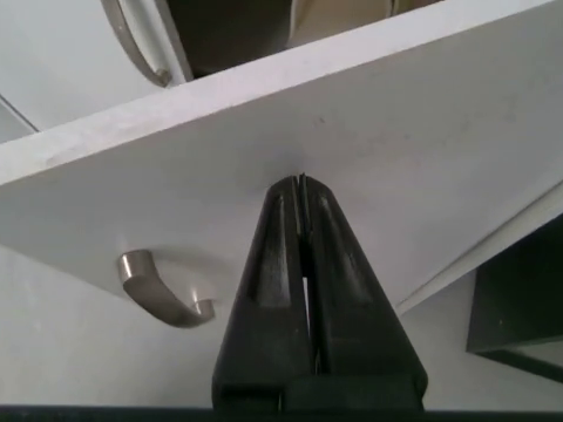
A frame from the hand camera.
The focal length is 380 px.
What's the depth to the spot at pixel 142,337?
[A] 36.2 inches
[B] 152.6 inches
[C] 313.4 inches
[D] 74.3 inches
[A]

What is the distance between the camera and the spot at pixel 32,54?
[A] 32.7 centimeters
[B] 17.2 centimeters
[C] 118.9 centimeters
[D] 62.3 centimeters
[A]

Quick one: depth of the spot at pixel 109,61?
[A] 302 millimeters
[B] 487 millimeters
[A]

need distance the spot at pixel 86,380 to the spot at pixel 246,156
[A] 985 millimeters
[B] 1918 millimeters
[A]

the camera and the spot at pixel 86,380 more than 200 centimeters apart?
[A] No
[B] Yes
[A]

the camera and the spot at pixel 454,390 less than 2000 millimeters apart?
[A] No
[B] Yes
[B]

